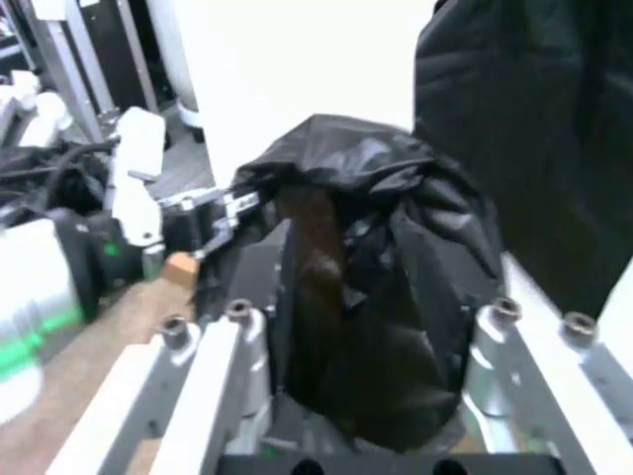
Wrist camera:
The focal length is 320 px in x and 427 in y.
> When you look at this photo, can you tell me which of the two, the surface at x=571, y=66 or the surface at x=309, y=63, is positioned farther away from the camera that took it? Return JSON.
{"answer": "surface at x=309, y=63"}
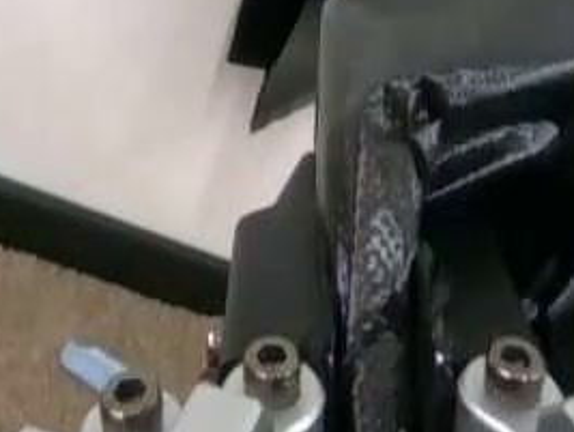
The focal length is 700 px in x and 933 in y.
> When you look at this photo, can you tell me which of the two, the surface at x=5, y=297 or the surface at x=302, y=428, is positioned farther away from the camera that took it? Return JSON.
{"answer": "surface at x=5, y=297"}
